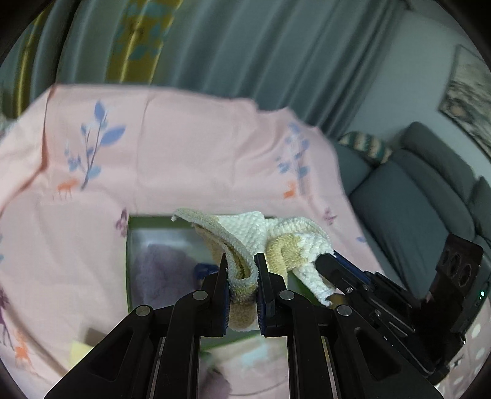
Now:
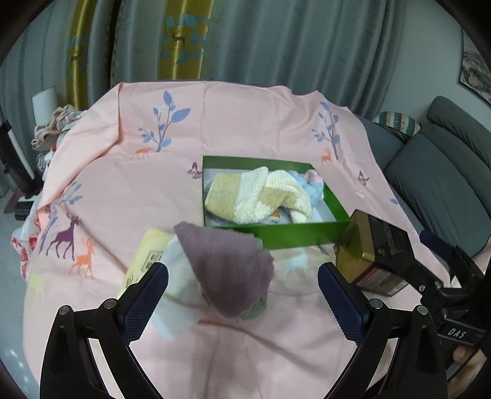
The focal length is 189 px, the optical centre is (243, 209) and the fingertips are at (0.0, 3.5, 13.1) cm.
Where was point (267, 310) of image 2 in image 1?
out of view
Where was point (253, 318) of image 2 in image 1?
out of view
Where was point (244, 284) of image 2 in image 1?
out of view
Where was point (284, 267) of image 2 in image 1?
[241, 363]
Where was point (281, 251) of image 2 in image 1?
[237, 345]
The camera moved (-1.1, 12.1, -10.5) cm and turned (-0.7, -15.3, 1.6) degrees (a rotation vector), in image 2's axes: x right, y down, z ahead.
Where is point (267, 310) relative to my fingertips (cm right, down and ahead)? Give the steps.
Match in image 1: out of view, so can't triangulate
Depth by eye ≈ 24.5 cm
Right of the camera ≈ 3.4 cm
Down from the camera ≈ 14.6 cm
From the fingertips = (right, down, depth) - fingertips = (3.4, 14.6, 24.5) - (0.0, 3.5, 13.1) = (3.4, 11.1, 11.4) cm
Between the fingers? no
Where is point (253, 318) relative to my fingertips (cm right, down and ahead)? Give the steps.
Match in image 1: out of view, so can't triangulate
Depth by eye ≈ 23.2 cm
Right of the camera ≈ 1.3 cm
Down from the camera ≈ 15.1 cm
From the fingertips = (right, down, depth) - fingertips = (1.3, 15.1, 23.2) - (0.0, 3.5, 13.1) = (1.3, 11.6, 10.1) cm
Between the fingers? no
